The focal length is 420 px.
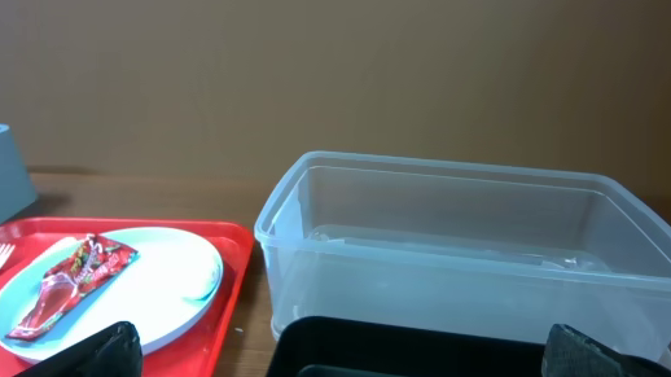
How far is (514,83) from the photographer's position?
55.6 cm

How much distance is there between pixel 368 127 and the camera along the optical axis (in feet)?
1.948

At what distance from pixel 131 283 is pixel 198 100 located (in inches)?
11.17

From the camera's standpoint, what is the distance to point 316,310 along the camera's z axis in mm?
321

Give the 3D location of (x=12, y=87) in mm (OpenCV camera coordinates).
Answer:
(-457, -143, 596)

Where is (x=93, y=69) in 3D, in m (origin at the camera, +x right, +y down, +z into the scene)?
(-0.332, -0.164, 0.579)

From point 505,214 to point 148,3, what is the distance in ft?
1.659

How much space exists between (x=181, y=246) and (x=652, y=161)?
2.108 ft

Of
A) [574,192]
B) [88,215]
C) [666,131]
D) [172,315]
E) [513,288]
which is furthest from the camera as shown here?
[666,131]

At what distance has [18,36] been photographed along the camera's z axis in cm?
56.5

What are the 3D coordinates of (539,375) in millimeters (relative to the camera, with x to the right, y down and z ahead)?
(144, 132, 293)

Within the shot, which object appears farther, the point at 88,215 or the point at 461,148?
the point at 461,148

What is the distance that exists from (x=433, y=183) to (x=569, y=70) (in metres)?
0.274

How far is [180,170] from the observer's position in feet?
2.094

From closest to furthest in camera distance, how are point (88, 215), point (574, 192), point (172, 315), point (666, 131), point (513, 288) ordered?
point (513, 288)
point (172, 315)
point (574, 192)
point (88, 215)
point (666, 131)

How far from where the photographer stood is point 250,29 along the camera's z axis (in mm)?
545

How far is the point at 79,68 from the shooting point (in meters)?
0.579

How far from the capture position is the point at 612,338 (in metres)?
0.282

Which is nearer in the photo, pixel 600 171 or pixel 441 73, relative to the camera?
pixel 441 73

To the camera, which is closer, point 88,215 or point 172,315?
point 172,315

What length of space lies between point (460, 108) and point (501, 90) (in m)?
0.058

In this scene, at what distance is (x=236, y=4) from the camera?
53.2 cm

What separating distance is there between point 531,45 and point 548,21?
0.034 meters
